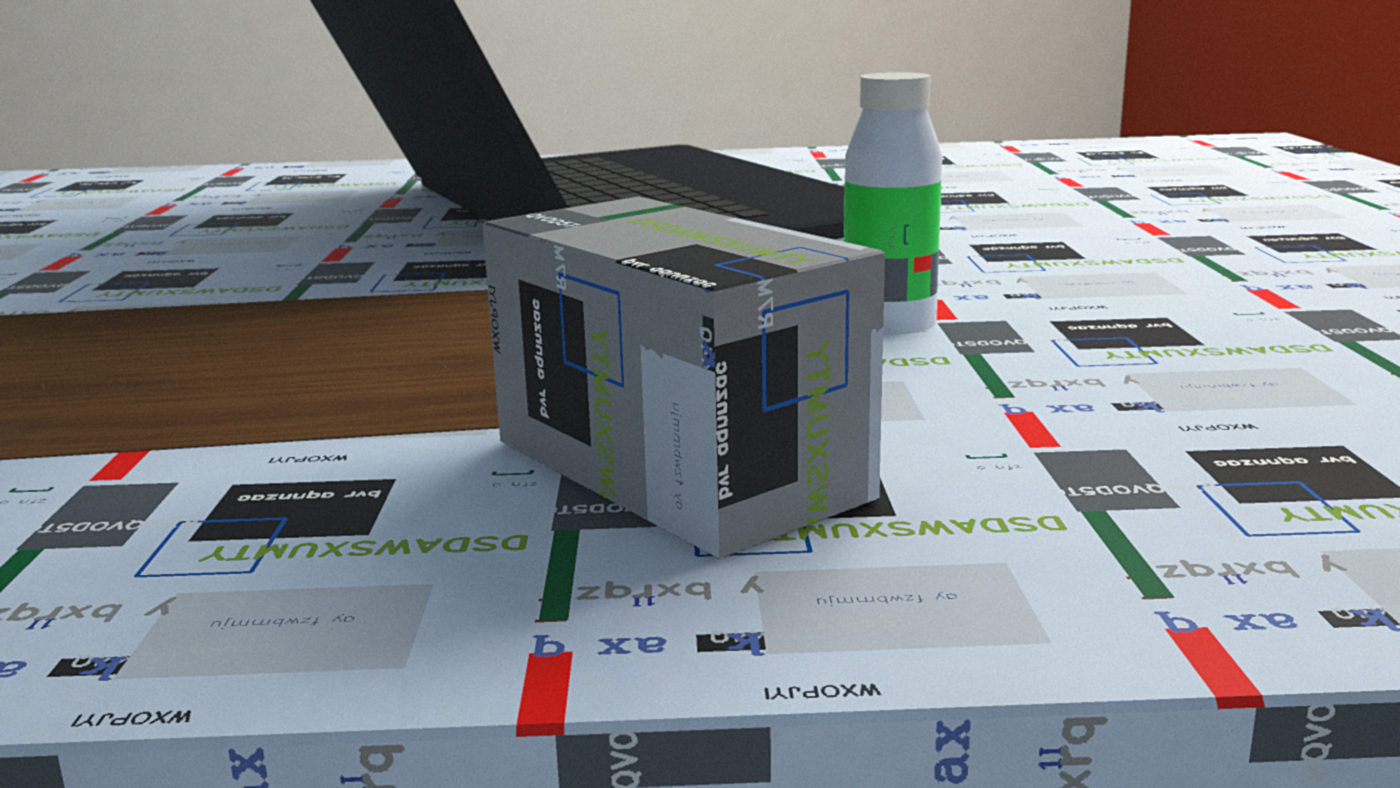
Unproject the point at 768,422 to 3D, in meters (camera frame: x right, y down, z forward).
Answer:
(0.019, 0.008, 0.365)

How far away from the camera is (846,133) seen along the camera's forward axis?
3359 mm

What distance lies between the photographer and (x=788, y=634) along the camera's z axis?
328mm

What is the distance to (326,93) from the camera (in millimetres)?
2881

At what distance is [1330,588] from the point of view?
344mm

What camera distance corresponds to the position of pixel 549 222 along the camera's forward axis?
0.428 m

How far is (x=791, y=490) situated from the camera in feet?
1.241

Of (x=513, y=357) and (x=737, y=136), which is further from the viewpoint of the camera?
(x=737, y=136)

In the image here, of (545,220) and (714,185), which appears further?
(714,185)

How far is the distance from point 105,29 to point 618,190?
226.9cm

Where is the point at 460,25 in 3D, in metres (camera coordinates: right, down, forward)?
(-0.116, -0.179, 0.626)

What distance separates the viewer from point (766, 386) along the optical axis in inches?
14.23

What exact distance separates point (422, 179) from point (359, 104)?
2.091 m

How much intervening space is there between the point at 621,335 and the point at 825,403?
63 mm

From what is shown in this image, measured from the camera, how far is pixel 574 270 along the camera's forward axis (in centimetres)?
39.3

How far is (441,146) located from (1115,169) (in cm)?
49.6

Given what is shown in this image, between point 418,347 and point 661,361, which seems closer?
point 661,361
